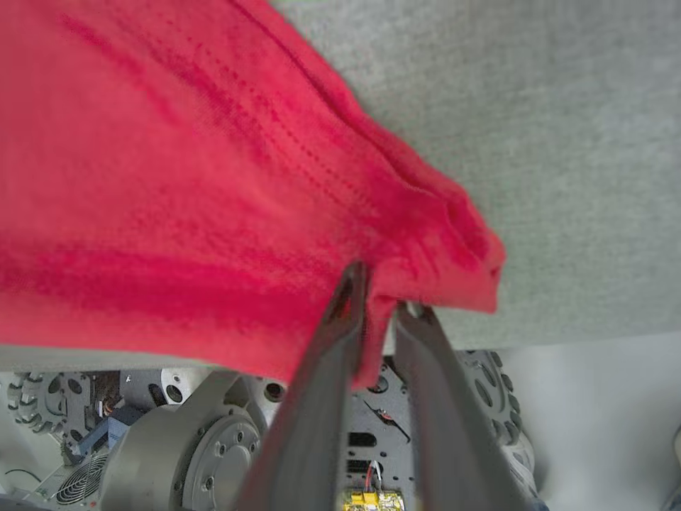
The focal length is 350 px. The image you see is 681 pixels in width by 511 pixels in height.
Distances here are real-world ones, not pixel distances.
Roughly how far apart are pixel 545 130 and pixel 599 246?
3.5 cm

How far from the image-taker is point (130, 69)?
0.267 feet

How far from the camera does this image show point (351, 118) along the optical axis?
0.259 ft

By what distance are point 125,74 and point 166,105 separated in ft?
0.035

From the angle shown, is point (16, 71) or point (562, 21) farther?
point (16, 71)

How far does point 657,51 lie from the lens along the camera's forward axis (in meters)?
0.062

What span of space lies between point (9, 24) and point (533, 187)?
5.09 inches

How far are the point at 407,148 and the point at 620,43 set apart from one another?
0.161 feet

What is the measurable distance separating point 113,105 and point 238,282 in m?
0.055

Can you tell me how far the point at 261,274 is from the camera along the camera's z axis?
105mm

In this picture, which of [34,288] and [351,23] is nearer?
[351,23]

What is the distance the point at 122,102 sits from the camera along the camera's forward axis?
0.282 ft

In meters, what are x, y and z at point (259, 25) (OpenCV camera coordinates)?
(-0.017, -0.049, 0.074)

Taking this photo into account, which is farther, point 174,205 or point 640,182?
point 174,205

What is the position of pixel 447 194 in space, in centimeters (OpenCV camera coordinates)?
(2.6, -1.5, 8.2)

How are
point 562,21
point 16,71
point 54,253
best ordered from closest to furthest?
point 562,21
point 16,71
point 54,253

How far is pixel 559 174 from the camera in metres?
0.080

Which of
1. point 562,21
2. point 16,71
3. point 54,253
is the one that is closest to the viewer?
point 562,21

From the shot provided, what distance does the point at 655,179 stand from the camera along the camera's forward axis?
0.242 feet

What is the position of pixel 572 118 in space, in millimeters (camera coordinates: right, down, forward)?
(53, -31, 73)

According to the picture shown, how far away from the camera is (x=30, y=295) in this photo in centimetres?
11.6

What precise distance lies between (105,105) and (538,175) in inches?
4.22

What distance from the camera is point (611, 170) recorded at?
76mm
